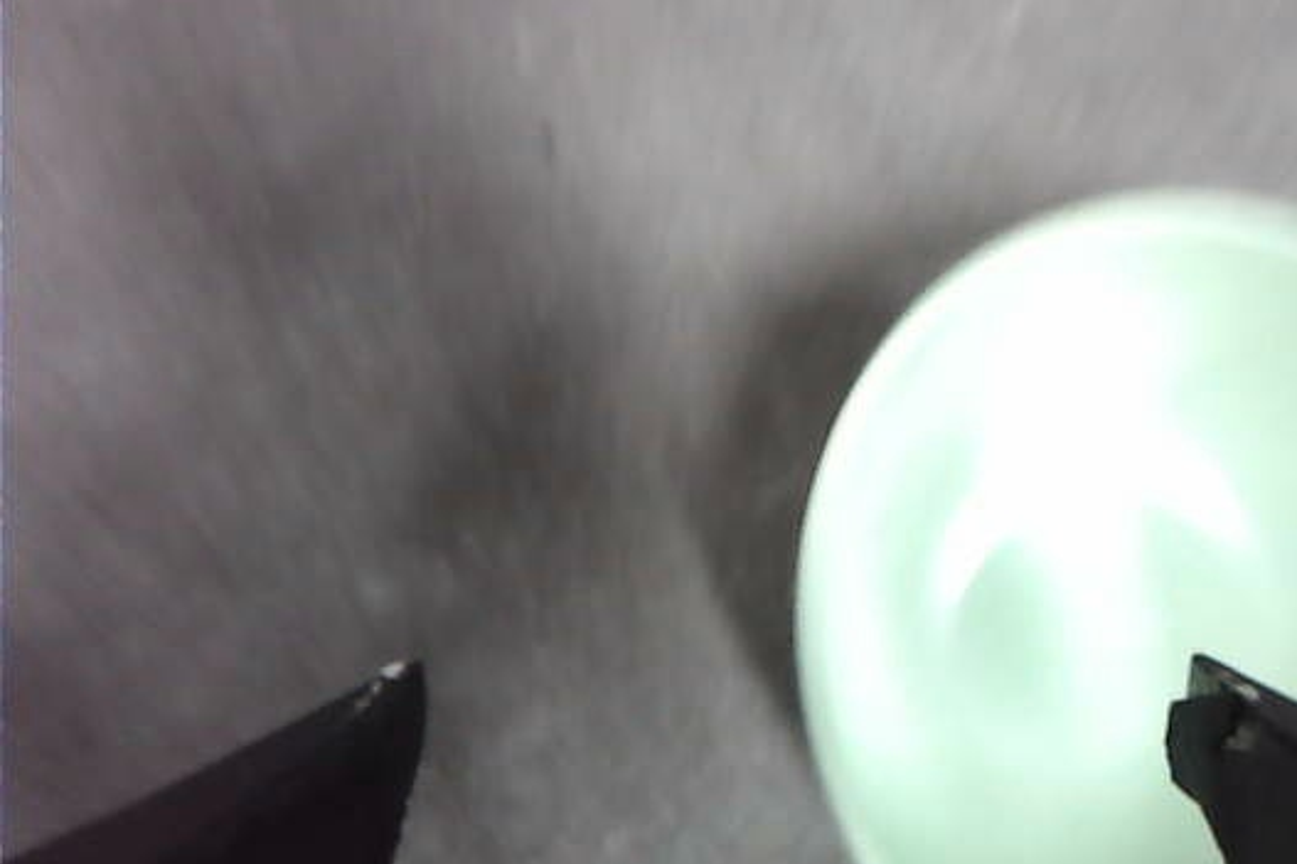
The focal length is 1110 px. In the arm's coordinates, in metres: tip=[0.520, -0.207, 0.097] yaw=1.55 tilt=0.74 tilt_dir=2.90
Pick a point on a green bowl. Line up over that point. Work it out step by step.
Green bowl: pixel (1182, 621)
Going straight down, the gripper lands at: (720, 769)
Gap right in the picture: about 0.097 m
Gap up in the picture: about 0.032 m
Picture right, in the arm's axes = (cos(yaw), sin(yaw)) = (cos(1.55), sin(1.55)) = (0.021, 1.000)
Picture up, in the arm's axes = (-sin(yaw), cos(yaw)) = (-1.000, 0.021)
Move = gap right * picture right + gap up * picture up = 0.097 * (0.021, 1.000) + 0.032 * (-1.000, 0.021) = (-0.030, 0.098) m
Target = tip + move = (0.520, -0.207) + (-0.030, 0.098) = (0.490, -0.109) m
Length of the move = sqrt((-0.030)^2 + 0.098^2) = 0.102 m
Lined up already (within 0.02 m)? 0.102 >= 0.02, so no
